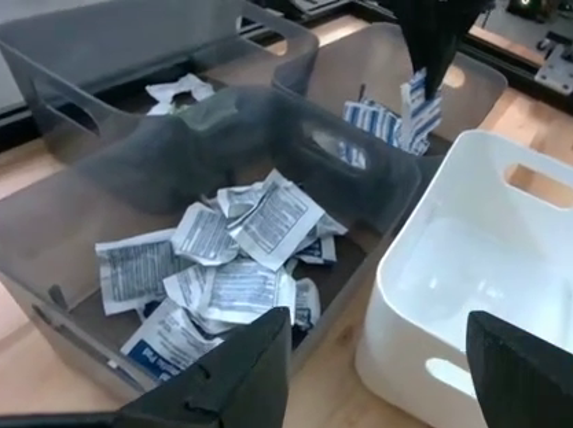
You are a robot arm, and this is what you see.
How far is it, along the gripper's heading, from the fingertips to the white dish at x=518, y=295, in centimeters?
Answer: Something like 22.5 cm.
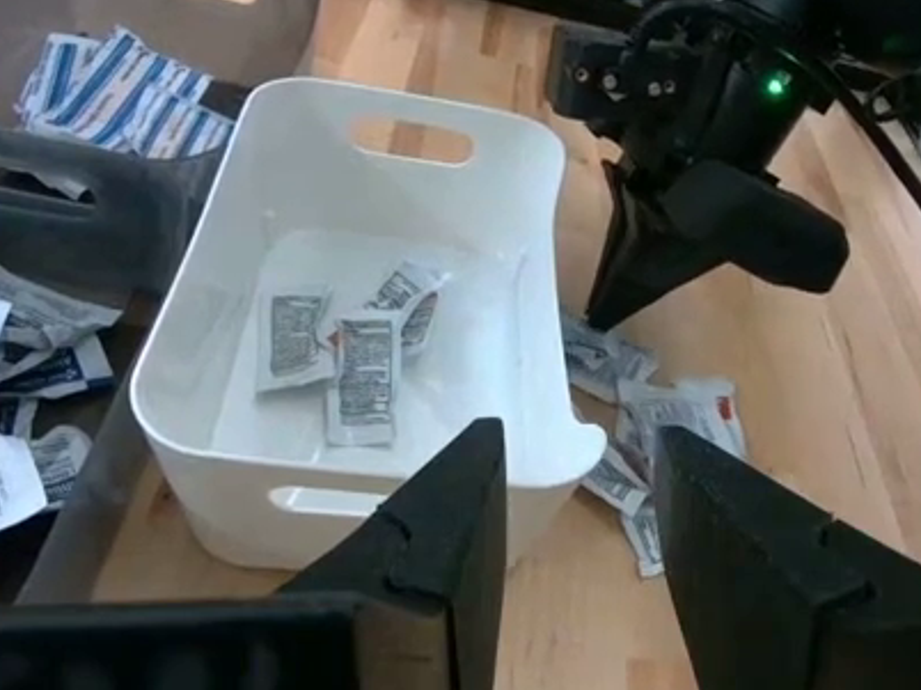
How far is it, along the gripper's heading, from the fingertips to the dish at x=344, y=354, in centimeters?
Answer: Something like 19.3 cm.
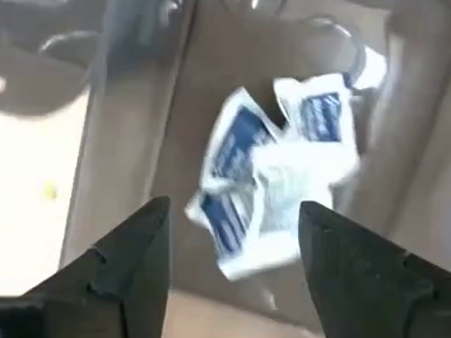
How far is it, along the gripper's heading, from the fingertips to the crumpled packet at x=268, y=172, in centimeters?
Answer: Something like 7.9 cm.
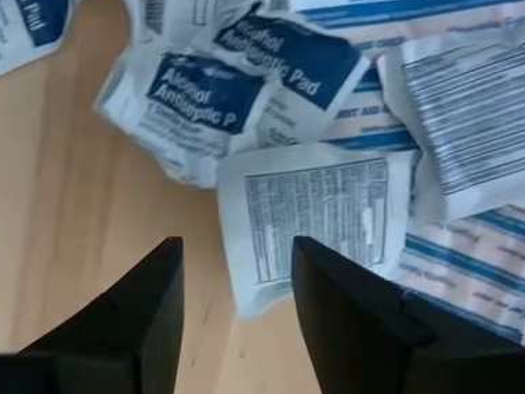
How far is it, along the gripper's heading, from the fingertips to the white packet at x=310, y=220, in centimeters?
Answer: Something like 1.8 cm.
